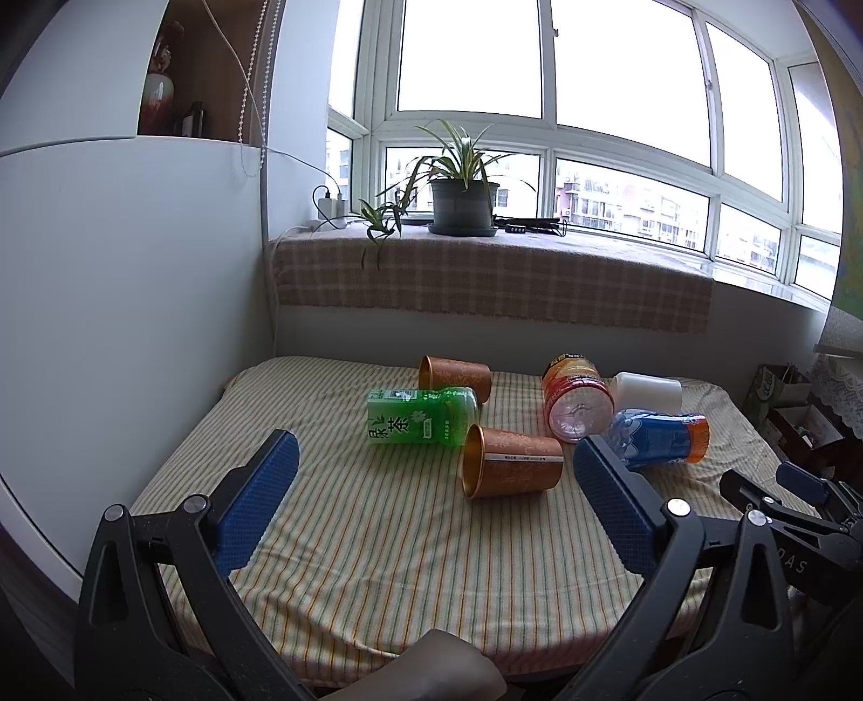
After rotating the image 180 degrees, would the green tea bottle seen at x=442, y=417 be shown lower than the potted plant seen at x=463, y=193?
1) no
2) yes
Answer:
1
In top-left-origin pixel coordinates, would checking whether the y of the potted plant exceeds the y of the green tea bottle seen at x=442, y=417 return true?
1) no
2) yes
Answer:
1
